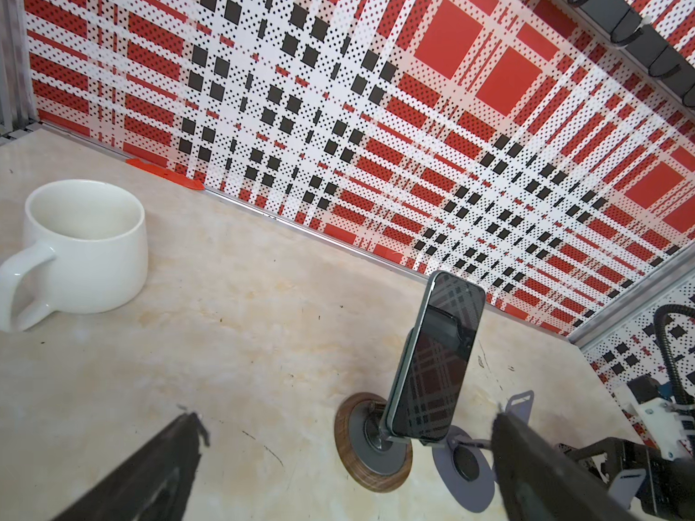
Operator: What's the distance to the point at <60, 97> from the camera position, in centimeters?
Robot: 44.5 centimeters or so.
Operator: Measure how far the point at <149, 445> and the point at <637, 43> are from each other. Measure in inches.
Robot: Estimated: 24.3 inches.
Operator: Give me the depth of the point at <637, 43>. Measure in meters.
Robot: Looks like 0.399 meters.
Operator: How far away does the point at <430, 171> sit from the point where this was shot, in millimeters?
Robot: The point at <430, 171> sits about 557 millimeters away.
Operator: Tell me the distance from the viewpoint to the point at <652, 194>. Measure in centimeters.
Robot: The point at <652, 194> sits about 58.8 centimeters away.
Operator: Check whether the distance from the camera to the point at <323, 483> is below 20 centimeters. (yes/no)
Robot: No
